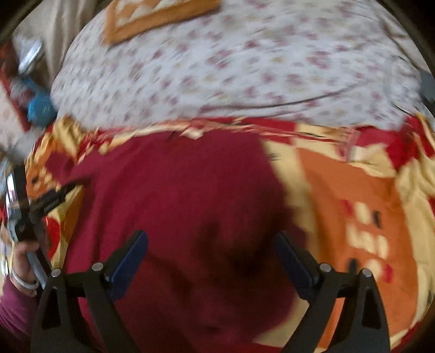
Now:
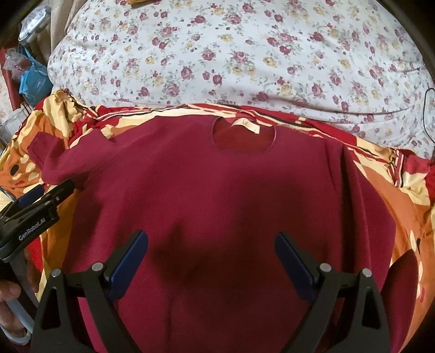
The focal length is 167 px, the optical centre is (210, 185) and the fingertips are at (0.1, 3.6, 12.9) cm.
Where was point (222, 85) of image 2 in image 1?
[178, 105]
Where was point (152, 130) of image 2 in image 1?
[130, 146]
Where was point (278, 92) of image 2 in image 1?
[218, 102]
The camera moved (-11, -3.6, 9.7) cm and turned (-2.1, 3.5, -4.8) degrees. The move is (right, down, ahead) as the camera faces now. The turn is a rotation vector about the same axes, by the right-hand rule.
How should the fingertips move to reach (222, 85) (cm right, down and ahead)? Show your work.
In image 1: (178, 105)
Lens distortion: too large to triangulate
Depth ≈ 27.5 cm
Right of the camera ≈ 2.2 cm
Down from the camera ≈ -18.9 cm
Offset = (right, down, depth) - fingertips = (2.2, -18.9, 27.5) - (0.1, 3.6, 12.9) = (2.1, -22.5, 14.6) cm
Between the fingers? no
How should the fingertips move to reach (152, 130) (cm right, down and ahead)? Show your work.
In image 1: (130, 146)
Lens distortion: too large to triangulate
Depth ≈ 25.0 cm
Right of the camera ≈ -9.5 cm
Down from the camera ≈ -9.0 cm
Offset = (right, down, depth) - fingertips = (-9.5, -9.0, 25.0) - (0.1, 3.6, 12.9) = (-9.6, -12.6, 12.1) cm
Between the fingers? no
